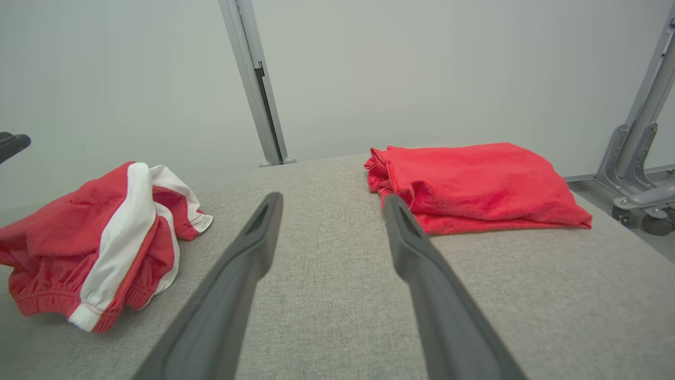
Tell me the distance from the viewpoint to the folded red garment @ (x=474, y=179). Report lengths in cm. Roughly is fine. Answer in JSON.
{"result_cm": 27}

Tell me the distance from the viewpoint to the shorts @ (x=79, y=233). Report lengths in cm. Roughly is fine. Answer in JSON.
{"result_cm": 20}

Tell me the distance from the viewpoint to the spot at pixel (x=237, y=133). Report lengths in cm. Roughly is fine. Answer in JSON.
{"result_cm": 69}

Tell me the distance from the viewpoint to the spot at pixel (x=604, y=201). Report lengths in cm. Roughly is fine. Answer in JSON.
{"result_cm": 74}

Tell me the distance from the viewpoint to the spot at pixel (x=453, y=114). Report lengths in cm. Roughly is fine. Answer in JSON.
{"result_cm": 70}

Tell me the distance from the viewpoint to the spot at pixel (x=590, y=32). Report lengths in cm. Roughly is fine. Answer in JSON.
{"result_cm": 60}

